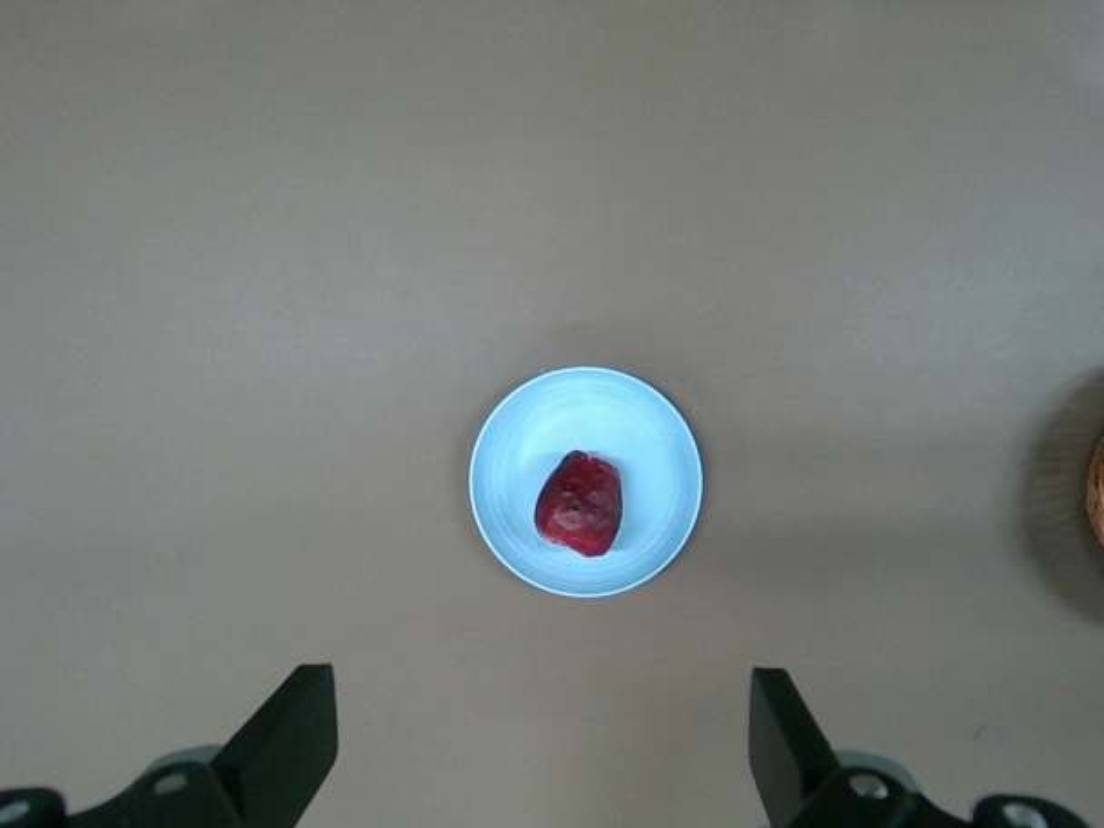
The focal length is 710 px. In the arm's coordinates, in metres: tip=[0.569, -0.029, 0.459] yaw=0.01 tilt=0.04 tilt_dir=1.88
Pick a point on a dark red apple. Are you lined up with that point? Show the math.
Dark red apple: at (581, 502)
Where the gripper would land: (579, 498)
Offset right in the picture ≈ 0.002 m
Offset up in the picture ≈ -0.003 m
Picture right, in the arm's axes = (cos(yaw), sin(yaw)) = (cos(0.01), sin(0.01)) = (1.000, 0.010)
Picture up, in the arm's axes = (-sin(yaw), cos(yaw)) = (-0.010, 1.000)
Move = offset right · picture right + offset up · picture up = 0.002 · (1.000, 0.010) + (-0.003) · (-0.010, 1.000) = (0.002, -0.003) m
New position = tip + move = (0.569, -0.029) + (0.002, -0.003) = (0.571, -0.032) m
Distance to move = √(0.002² + (-0.003)²) = 0.004 m
Lined up (within 0.02 m)? 0.004 < 0.02, so yes
